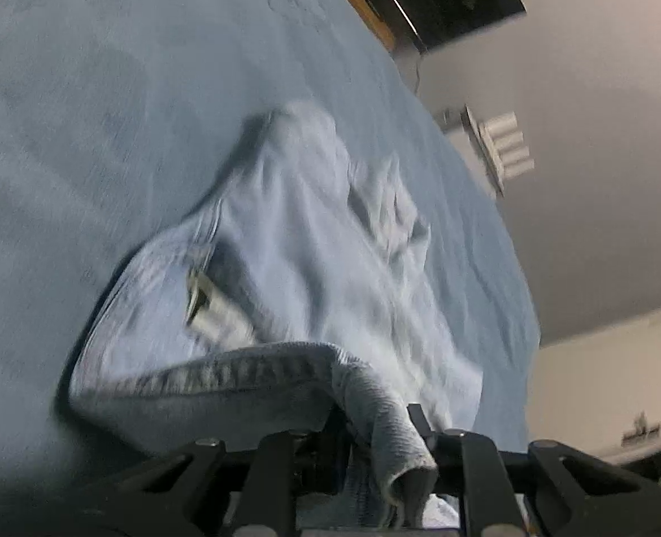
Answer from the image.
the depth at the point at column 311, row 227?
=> 360 millimeters
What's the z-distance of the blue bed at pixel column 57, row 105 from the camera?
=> 214 millimeters
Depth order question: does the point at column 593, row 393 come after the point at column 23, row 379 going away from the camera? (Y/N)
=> Y
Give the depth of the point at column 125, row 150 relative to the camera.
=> 256 millimeters
